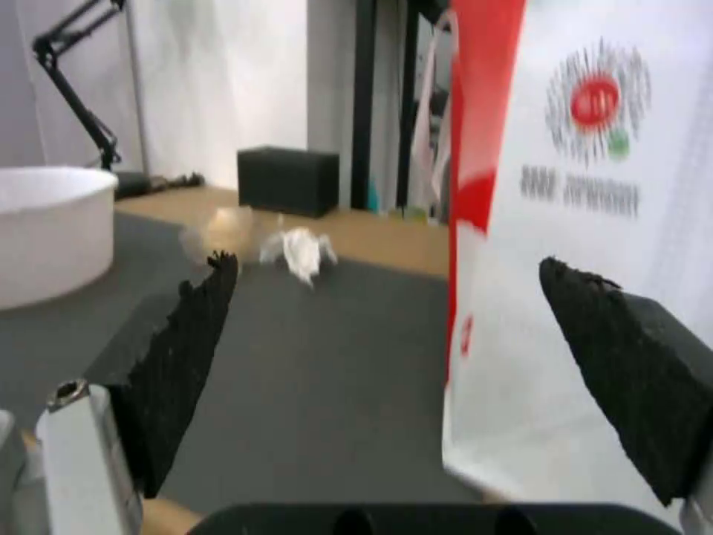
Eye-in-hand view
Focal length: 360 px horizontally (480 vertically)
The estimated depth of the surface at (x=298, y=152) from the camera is 832 mm.
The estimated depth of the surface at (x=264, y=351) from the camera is 370 mm.
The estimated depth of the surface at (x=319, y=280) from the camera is 512 mm.
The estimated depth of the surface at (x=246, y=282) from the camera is 496 mm.
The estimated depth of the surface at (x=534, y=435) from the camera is 219 mm.
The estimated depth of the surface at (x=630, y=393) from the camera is 85 mm.
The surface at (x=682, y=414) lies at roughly 73 mm from the camera.
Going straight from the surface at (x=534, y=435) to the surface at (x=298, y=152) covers 715 mm.
